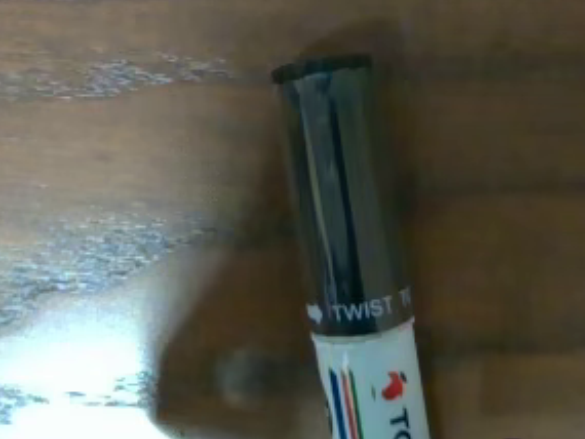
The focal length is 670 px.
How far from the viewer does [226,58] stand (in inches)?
4.09

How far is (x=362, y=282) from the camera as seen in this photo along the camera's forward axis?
0.308ft

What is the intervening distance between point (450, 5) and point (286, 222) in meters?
0.041

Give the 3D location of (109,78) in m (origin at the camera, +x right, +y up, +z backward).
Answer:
(-0.029, 0.022, -0.105)

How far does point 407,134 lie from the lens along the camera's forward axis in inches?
4.08

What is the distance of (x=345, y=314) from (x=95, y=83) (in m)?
0.053

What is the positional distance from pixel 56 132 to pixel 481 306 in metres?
0.073

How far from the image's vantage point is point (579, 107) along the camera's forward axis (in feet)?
0.333

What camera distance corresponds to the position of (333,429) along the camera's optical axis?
3.88 inches

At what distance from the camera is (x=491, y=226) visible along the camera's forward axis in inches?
4.11

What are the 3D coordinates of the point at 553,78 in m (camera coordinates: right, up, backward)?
(0.040, 0.021, -0.101)

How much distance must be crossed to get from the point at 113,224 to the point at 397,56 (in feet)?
0.170

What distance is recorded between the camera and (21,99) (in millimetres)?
107

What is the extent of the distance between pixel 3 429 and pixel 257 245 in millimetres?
55

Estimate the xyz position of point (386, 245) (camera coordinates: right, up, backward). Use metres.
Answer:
(0.014, -0.004, -0.095)

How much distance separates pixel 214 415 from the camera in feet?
0.363

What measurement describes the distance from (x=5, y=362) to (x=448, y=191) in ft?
0.258

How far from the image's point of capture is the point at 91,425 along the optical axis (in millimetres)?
112
